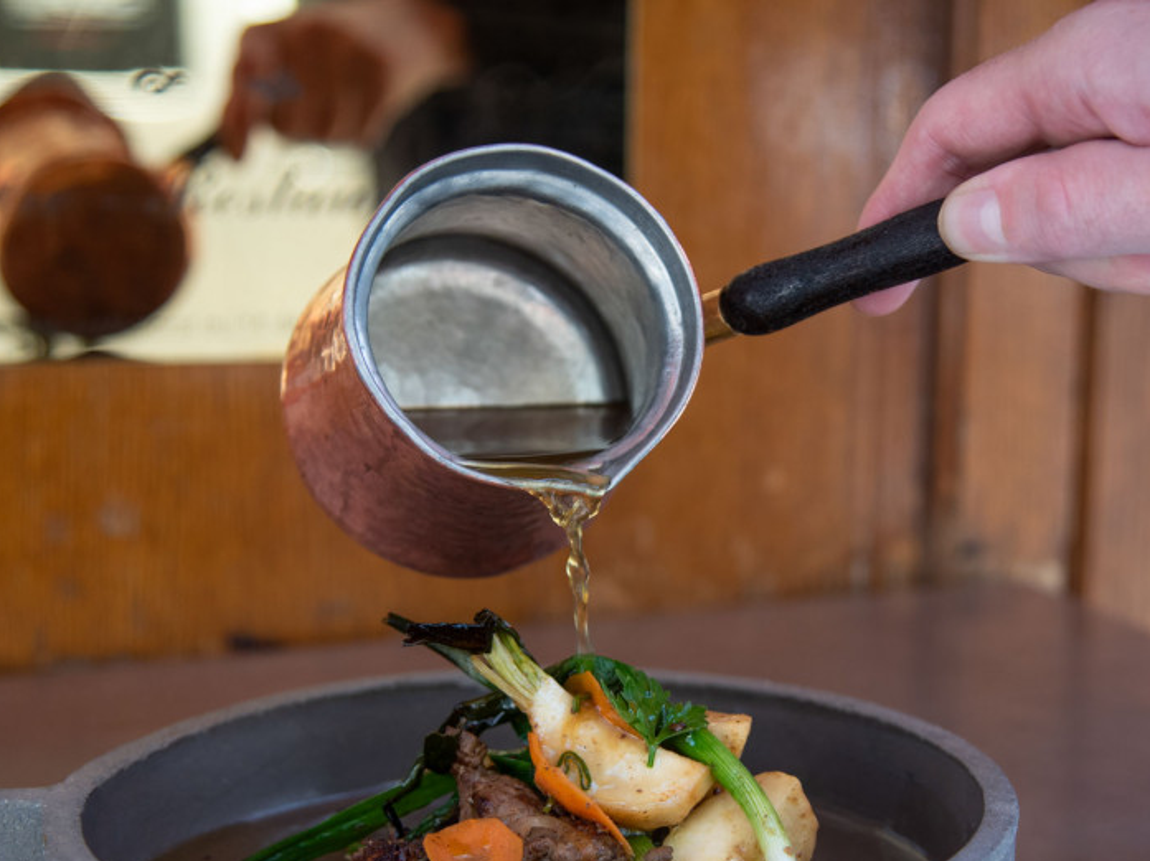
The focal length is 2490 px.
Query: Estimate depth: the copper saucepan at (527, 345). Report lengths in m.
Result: Depth: 0.677 meters.
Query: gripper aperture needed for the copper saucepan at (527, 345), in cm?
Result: Around 10.4 centimeters across.
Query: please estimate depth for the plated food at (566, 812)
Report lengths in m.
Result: Estimated at 0.599 meters.
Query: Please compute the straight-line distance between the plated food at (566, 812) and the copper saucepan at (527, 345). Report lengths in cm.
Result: Just about 14.4 centimeters.
